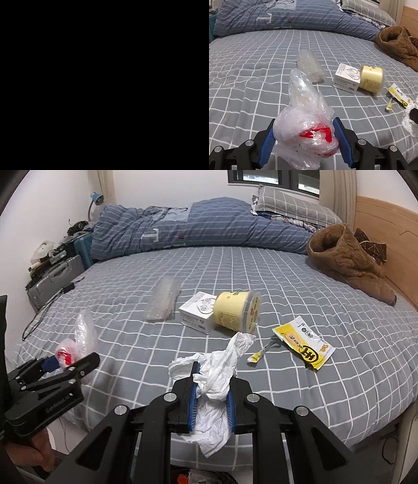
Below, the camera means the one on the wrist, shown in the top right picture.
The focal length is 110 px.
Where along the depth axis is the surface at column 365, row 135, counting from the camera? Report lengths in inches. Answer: approximately 7.6 in
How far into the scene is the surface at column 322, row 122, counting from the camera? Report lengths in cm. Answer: approximately 8.4 cm
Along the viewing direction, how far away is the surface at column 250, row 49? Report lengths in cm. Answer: approximately 47.9 cm
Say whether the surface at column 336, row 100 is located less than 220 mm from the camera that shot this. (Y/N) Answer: N
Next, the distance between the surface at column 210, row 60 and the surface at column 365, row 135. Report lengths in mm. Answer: approximately 669 mm
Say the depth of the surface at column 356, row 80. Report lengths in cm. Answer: approximately 28.0 cm
